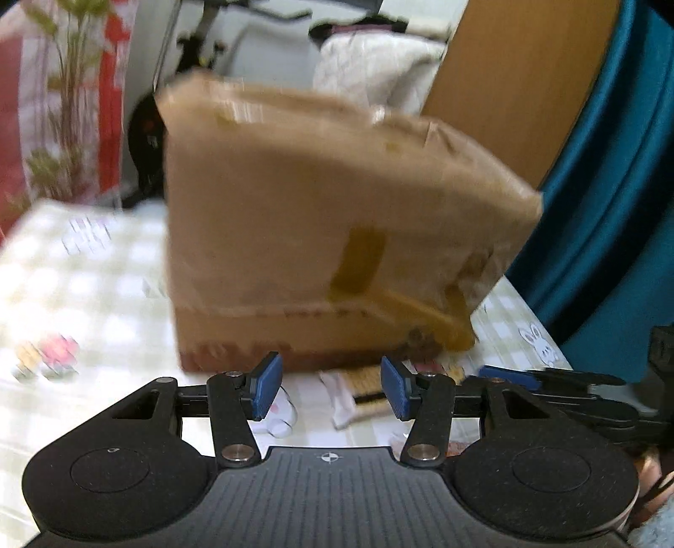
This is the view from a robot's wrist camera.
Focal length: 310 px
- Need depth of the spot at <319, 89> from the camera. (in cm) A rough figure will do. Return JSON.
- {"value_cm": 72}
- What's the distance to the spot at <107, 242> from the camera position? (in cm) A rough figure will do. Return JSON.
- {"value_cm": 33}
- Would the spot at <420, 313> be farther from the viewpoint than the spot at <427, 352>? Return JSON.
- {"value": false}
